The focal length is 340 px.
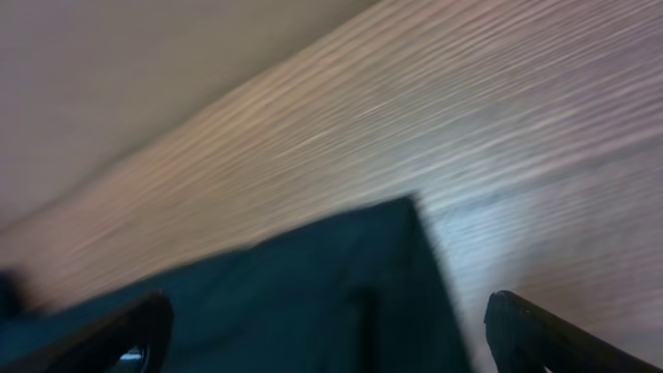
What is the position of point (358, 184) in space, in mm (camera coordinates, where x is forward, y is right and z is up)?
(238, 22, 0)

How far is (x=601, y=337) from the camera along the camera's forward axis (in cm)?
16.5

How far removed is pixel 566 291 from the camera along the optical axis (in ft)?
0.573

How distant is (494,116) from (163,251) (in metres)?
0.295

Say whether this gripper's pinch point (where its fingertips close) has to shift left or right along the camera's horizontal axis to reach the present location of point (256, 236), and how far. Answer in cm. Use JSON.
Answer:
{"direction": "left", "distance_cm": 5.7}

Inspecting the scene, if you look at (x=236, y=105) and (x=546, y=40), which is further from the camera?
(x=236, y=105)

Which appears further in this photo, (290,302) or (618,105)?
(290,302)

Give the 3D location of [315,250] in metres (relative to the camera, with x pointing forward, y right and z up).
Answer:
(0.243, -0.009, -0.047)

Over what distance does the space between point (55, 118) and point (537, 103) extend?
0.378 m

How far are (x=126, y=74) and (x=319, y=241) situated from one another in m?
0.209

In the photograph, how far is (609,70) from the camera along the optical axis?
0.185 meters

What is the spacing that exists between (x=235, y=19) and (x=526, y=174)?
23.1 cm

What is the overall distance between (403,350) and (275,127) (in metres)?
0.190

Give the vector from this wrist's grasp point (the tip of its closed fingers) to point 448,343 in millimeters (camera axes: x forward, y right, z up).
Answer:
(99, 70, -57)

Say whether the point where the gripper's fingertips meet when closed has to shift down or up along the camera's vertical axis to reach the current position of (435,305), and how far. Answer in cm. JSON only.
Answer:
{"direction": "down", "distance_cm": 3.7}

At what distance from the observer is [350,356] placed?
21.7 centimetres

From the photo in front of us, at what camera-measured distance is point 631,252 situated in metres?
0.166

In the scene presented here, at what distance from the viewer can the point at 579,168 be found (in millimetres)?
182

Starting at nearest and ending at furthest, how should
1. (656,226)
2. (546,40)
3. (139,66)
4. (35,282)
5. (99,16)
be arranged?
1. (656,226)
2. (546,40)
3. (99,16)
4. (139,66)
5. (35,282)

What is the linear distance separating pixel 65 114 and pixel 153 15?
13.6 cm

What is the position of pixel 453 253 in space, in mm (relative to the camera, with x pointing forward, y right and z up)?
(202, 75, -41)

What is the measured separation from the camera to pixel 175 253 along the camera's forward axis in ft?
0.992

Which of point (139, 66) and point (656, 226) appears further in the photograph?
point (139, 66)

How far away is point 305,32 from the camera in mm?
282

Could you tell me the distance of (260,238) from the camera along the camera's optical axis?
266mm

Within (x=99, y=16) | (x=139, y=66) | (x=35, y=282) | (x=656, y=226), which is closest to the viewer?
(x=656, y=226)

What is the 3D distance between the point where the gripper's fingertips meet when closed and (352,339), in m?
0.141
